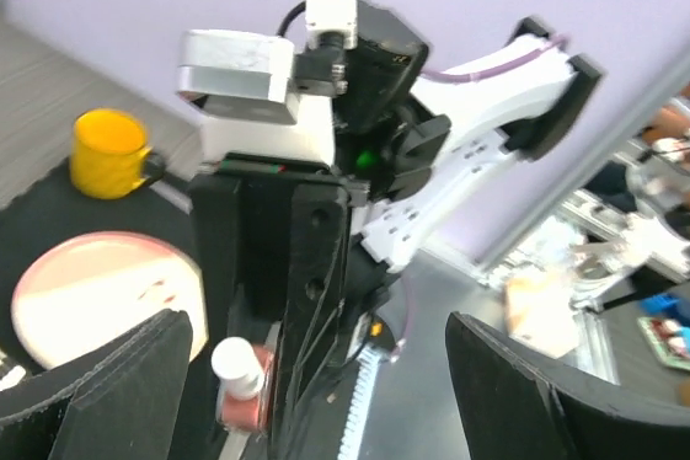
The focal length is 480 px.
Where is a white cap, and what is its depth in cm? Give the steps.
Pixel: (237, 369)
Edges: (219, 377), (257, 360)
Size in the image = sqrt((257 - 219)**2 + (377 - 360)**2) = 42 px
Physical size ~ 1.6 cm
Distance from the camera = focal length * physical size / size in the image = 480 * 1.6 / 42 = 18.3 cm
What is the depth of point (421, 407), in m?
0.661
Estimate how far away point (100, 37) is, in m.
0.839
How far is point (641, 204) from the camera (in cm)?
131.3
